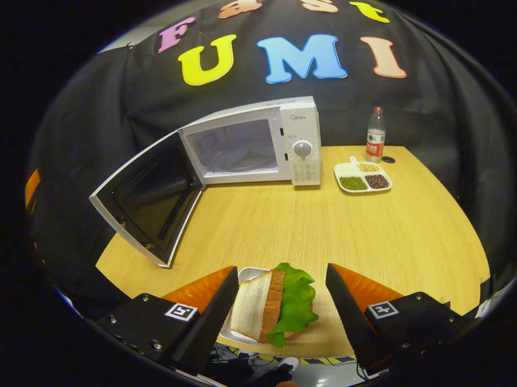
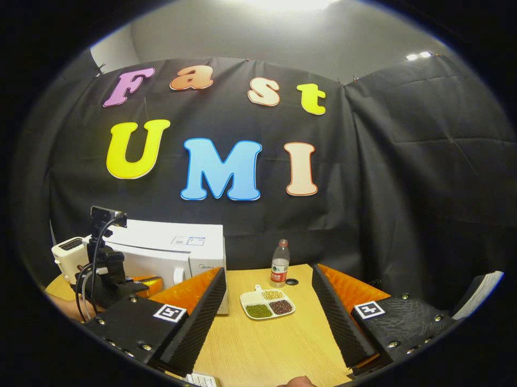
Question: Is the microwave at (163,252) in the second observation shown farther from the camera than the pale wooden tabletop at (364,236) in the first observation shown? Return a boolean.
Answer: true

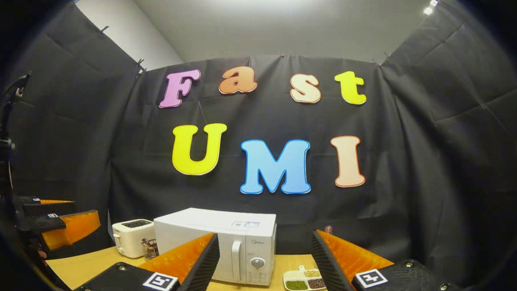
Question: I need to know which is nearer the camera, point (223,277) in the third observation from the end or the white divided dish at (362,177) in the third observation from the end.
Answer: point (223,277) in the third observation from the end

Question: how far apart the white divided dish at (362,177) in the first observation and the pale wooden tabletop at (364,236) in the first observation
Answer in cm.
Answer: 22.5 centimeters

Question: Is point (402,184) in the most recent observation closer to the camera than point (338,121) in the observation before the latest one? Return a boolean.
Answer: true

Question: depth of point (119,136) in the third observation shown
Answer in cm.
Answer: 96.8 centimeters

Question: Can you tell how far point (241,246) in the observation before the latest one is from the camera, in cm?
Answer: 71.6 centimeters

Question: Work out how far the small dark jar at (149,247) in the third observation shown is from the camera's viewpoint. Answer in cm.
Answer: 48.3 centimeters

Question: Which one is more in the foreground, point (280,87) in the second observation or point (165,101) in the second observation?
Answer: point (165,101) in the second observation

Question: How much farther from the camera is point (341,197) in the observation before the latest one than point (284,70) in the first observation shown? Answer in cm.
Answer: 29.8 centimeters

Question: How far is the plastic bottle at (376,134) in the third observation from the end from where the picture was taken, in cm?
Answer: 42.6 centimeters

